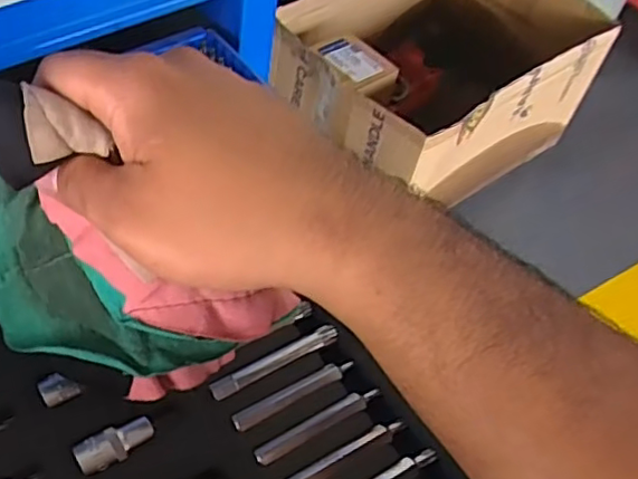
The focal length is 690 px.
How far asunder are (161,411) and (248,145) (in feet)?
0.496

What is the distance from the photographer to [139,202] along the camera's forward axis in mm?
222

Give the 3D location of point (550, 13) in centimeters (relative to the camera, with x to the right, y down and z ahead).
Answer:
(35.6, -35.5, 123.0)

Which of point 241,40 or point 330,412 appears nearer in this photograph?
point 330,412

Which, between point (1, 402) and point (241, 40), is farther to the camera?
point (241, 40)

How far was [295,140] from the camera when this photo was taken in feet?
0.765

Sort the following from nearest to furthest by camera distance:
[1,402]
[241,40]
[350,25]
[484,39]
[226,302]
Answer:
[226,302]
[1,402]
[241,40]
[350,25]
[484,39]

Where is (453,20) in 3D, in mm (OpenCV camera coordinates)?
(238, -404, 1403)

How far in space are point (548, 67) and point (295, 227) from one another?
0.969 metres

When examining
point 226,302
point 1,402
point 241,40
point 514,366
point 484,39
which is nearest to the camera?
point 514,366

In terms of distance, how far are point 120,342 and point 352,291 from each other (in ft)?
0.381

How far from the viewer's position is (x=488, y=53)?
134.2 cm

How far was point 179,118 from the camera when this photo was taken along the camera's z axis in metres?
0.222

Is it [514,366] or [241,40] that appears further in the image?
[241,40]

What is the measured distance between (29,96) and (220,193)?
81 millimetres

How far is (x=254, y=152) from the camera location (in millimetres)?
225

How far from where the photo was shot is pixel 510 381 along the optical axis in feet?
0.718

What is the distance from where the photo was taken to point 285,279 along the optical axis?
0.741 ft

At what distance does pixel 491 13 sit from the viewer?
1328 millimetres

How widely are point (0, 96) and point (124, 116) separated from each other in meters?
0.047

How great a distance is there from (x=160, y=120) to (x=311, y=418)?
16.8cm

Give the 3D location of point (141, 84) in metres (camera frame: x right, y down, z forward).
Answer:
(-0.059, -0.051, 0.226)

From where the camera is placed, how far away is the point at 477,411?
0.737 ft
